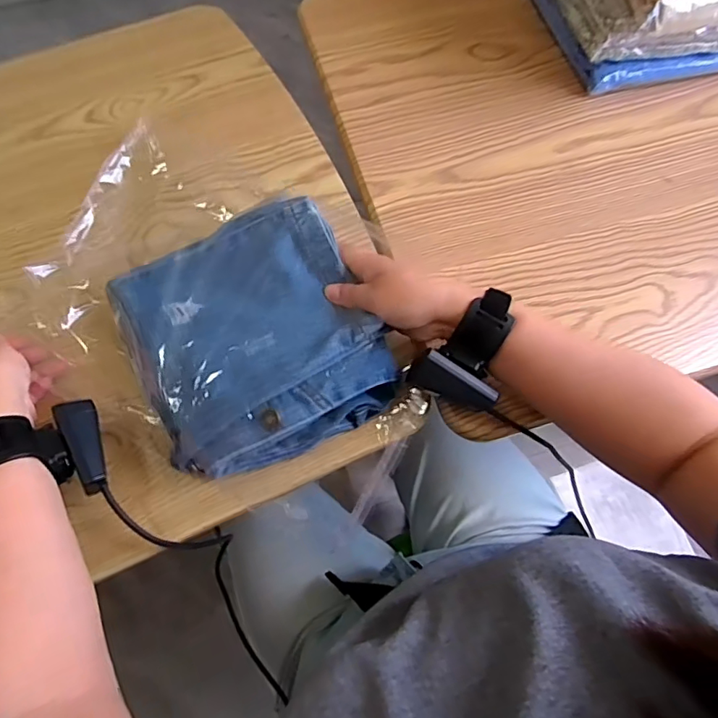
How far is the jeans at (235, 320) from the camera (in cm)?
42.7
